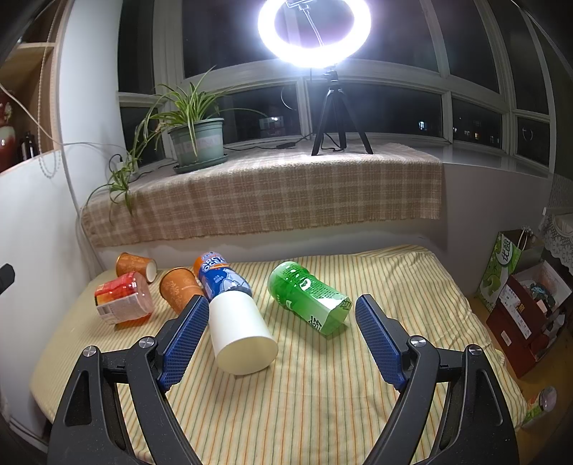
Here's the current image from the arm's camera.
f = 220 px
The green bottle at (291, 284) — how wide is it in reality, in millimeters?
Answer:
approx. 54 mm
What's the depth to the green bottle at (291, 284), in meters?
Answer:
approx. 0.297 m
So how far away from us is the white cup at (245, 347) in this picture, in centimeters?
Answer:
approx. 21.1 cm
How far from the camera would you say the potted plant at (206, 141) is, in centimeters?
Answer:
approx. 46.0 cm
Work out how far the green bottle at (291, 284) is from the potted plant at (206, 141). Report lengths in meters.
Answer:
approx. 0.385 m
